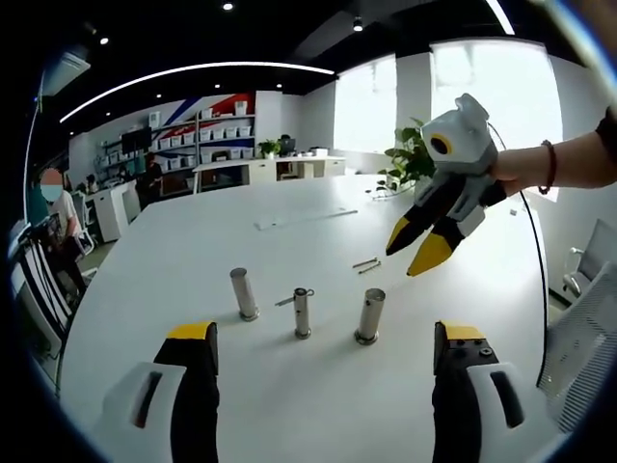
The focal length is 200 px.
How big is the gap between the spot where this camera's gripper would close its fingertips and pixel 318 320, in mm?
121

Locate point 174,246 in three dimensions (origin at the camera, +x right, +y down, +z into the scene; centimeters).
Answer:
(-33.5, 2.7, 37.6)

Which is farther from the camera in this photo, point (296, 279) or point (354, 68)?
point (354, 68)

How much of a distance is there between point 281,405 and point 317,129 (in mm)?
5404

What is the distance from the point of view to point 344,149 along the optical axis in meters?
4.038

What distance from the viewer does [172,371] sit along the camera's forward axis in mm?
132

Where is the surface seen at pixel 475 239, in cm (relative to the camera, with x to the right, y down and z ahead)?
(42.7, 1.4, 44.6)

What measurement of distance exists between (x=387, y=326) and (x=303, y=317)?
0.340 ft

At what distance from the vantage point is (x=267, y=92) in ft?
14.396

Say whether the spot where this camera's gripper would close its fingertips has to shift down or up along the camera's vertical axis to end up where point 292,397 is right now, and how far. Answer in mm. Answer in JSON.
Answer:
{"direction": "down", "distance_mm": 86}

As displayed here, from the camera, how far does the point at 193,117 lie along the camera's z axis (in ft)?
12.443

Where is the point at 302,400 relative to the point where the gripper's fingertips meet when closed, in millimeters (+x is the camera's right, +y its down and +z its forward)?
(-20, 87, 19)

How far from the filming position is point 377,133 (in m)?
3.173

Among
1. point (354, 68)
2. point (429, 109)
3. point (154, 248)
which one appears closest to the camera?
point (154, 248)

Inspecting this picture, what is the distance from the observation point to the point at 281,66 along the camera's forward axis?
9.723ft

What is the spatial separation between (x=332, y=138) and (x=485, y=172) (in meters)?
4.687

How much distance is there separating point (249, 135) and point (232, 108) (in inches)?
37.67

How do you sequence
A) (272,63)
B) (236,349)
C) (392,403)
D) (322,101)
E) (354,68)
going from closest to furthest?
1. (392,403)
2. (236,349)
3. (272,63)
4. (354,68)
5. (322,101)

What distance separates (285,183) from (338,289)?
831mm

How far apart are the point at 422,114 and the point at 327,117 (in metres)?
2.707

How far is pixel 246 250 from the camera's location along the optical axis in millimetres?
379

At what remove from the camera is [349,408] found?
0.127 m

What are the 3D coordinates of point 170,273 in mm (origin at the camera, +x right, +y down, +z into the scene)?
(-270, 69, 287)

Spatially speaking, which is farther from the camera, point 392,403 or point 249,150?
point 249,150

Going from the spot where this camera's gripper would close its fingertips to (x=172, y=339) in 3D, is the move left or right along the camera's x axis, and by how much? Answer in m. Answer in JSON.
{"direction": "left", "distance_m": 0.073}

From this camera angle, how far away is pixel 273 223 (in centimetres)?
51.0

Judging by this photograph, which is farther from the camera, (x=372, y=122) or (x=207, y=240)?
(x=372, y=122)
